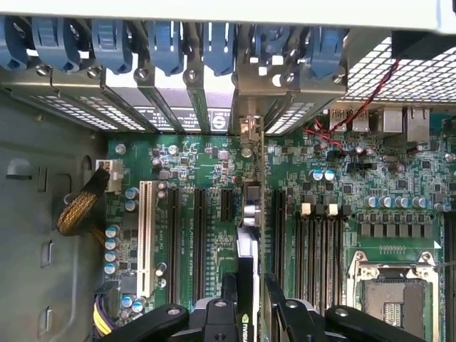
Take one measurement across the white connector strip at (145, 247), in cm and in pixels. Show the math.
Physical size ~ 8.6 cm
Edges: (145, 296), (147, 181)
Size in pixels = sqrt((147 - 145)**2 + (296 - 181)**2) = 115 px
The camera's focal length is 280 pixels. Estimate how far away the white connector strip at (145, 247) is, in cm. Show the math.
Distance = focal length * physical size / size in pixels = 280 * 8.6 / 115 = 20.9 cm
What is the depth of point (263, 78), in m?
0.118
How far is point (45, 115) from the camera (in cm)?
15.6
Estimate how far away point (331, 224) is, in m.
0.223
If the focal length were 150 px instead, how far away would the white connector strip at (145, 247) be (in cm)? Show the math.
Distance = focal length * physical size / size in pixels = 150 * 8.6 / 115 = 11.2 cm
